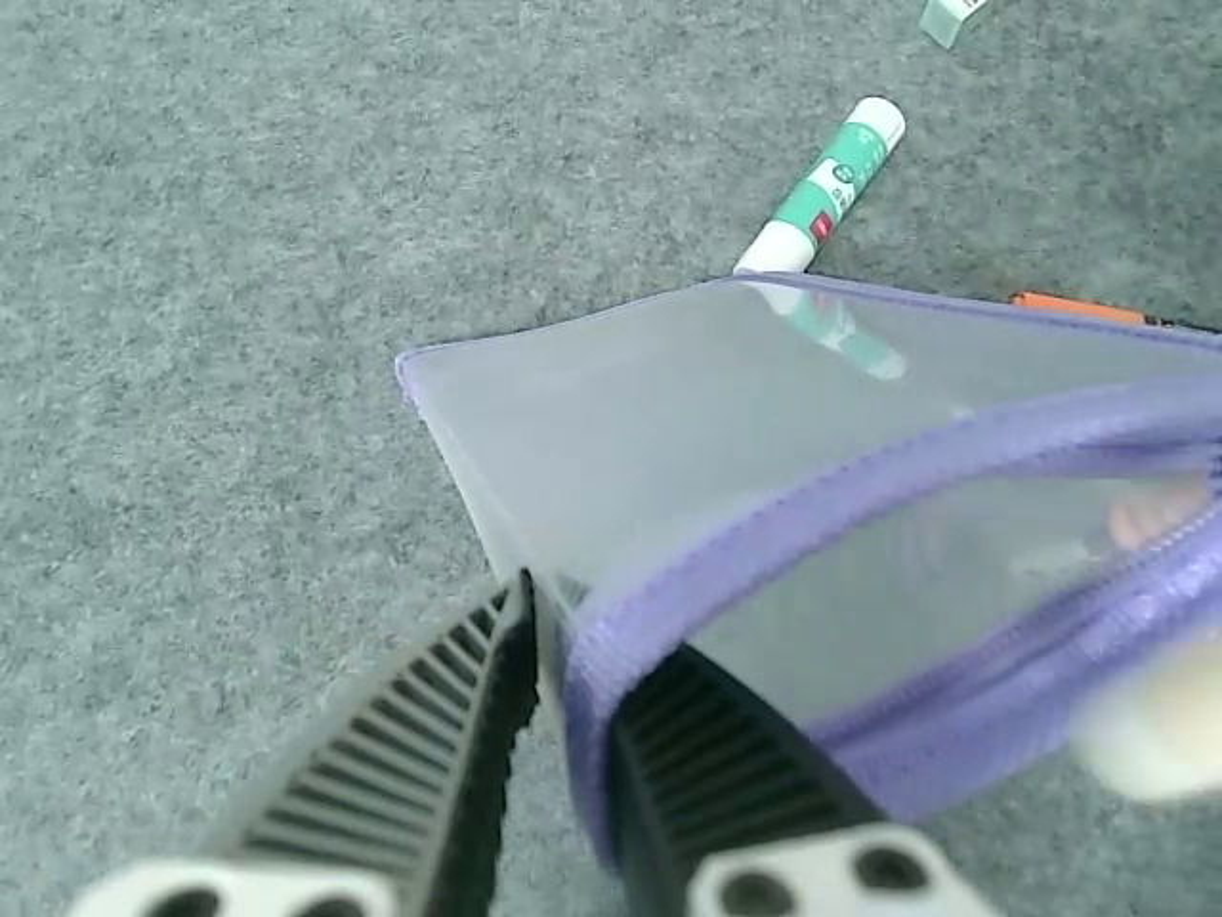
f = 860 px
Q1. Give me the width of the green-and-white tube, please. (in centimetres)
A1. ~1.8 centimetres

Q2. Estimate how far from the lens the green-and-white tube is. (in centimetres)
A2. ~29.5 centimetres

